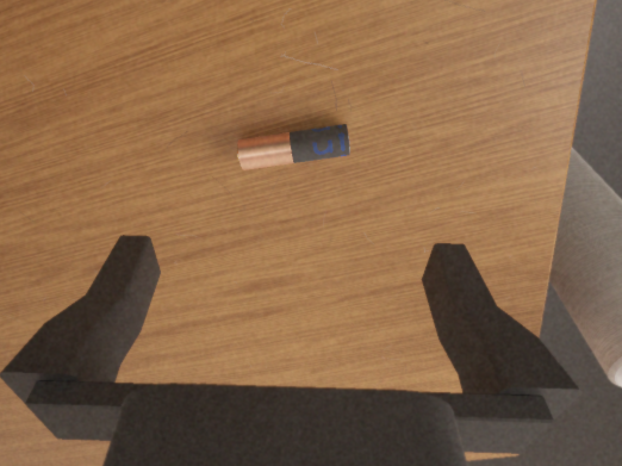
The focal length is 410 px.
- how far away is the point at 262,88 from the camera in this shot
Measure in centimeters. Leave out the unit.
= 17.3
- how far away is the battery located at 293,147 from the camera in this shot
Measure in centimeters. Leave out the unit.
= 17.9
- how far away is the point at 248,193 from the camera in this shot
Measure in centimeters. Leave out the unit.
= 21.3
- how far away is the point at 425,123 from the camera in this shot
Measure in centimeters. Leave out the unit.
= 18.9
